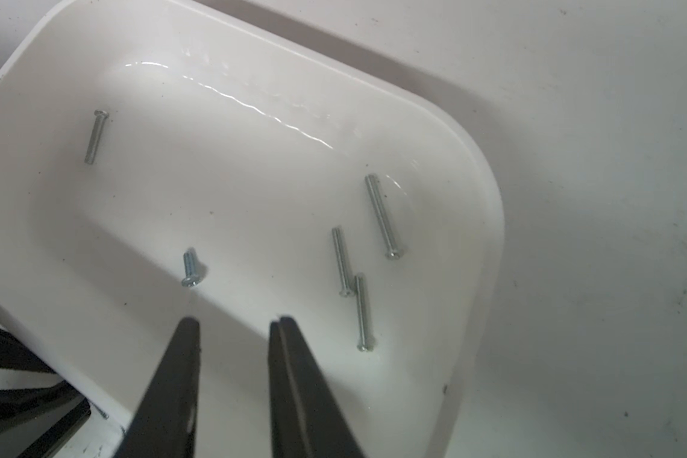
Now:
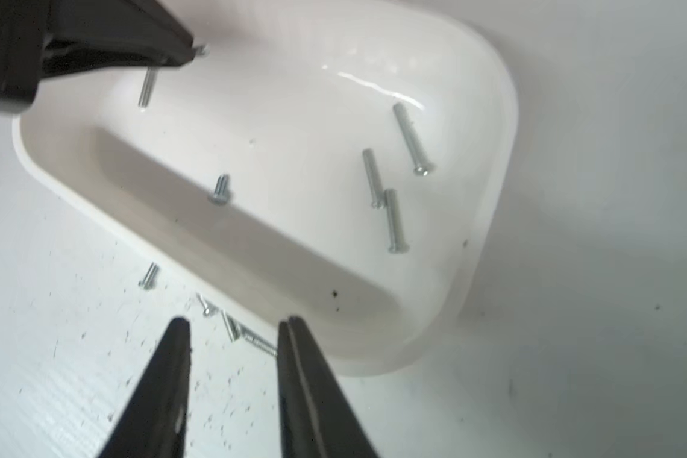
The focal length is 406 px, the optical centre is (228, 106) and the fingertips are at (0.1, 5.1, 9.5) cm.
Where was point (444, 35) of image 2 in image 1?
[416, 115]
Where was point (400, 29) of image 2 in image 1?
[373, 99]
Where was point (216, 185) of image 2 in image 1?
[180, 262]
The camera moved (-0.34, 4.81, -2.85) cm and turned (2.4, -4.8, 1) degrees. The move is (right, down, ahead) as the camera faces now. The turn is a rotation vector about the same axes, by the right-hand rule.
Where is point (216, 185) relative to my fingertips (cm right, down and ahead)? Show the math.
Same point in image 1: (180, 262)
Lens distortion: small
Without the rotation = (180, 262) rotated by (-2.4, 4.8, -1) degrees = (217, 281)
Shift in y = 281 - 185 = 96 px
Pixels from centre = 281 - 106 = 175 px
Depth = (focal length * move down - pixels from centre * move ahead) / shift = (406 * 4.81 - 175 * (-2.85)) / 96 = (1952.86 - (-498.75)) / 96 = 2451.61 / 96 = 25.5 cm
Right of the camera ≈ -0.8 cm
Down from the camera ≈ 4.6 cm
From the fingertips = (right, down, depth) - fingertips = (-0.8, 4.6, 25.5) - (0.1, 5.1, 9.5) = (-0.9, -0.5, 16.0) cm
Between the fingers? no
